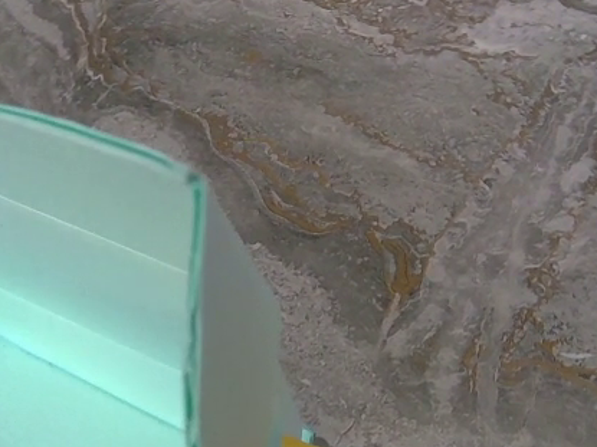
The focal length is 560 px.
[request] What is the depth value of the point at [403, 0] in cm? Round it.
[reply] The depth is 27 cm.
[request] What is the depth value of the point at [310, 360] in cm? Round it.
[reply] The depth is 21 cm.
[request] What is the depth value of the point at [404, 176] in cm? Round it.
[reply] The depth is 24 cm.
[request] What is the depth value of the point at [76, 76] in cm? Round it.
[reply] The depth is 28 cm.
